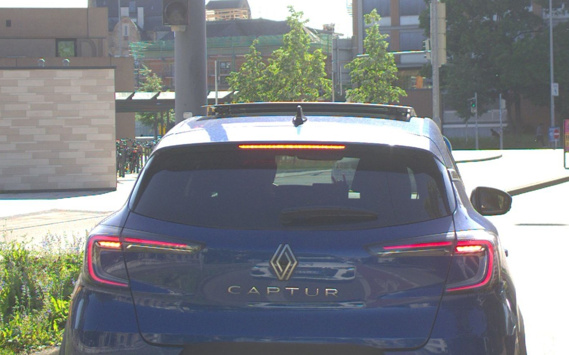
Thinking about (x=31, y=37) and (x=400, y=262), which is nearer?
(x=400, y=262)

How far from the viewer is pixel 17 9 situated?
227ft

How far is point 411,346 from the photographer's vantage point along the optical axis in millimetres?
4931

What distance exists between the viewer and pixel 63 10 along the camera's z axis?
69.7 m

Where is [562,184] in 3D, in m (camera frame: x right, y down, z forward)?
(6.01, 0.16, 30.48)

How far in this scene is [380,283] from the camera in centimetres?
495

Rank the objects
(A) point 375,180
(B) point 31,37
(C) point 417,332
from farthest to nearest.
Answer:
(B) point 31,37 > (A) point 375,180 > (C) point 417,332

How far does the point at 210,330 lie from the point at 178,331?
0.12 metres

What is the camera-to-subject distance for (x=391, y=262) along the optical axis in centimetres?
493

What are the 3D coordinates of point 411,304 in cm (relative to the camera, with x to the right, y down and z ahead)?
(45, 45, 498)

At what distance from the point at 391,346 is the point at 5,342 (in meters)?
4.30

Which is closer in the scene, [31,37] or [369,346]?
[369,346]

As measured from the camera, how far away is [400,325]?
4964 millimetres

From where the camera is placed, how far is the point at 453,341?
4.93 meters

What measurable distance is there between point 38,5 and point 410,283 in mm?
66100

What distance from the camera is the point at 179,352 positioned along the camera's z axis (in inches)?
196

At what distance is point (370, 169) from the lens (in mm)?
5181

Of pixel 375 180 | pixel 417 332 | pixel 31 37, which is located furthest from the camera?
pixel 31 37

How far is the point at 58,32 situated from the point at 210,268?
65953 mm

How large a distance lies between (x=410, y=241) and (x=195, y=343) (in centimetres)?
84

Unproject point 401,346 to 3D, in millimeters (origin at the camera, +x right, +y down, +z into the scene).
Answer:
(407, 583, 4916)

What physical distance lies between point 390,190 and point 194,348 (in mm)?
906
